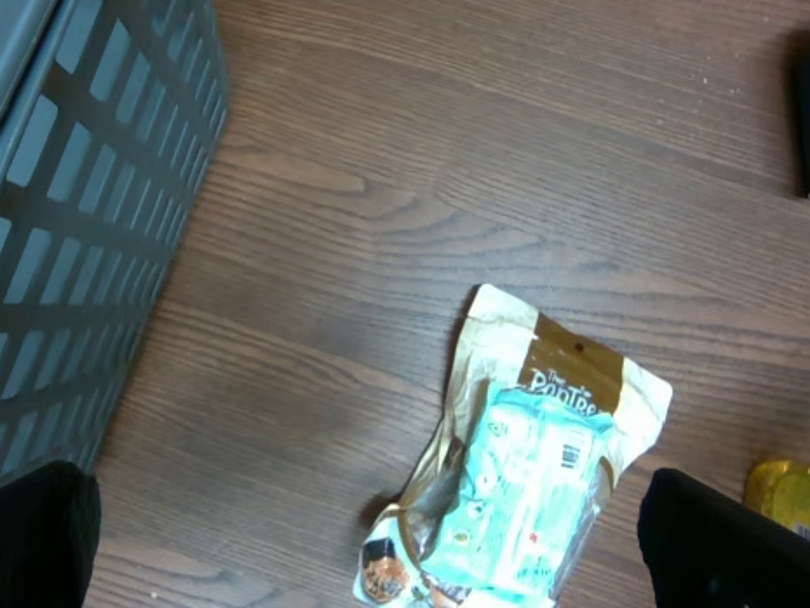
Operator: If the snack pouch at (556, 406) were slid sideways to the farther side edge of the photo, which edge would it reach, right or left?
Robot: left
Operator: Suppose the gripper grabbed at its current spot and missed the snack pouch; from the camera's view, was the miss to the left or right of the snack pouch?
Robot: left
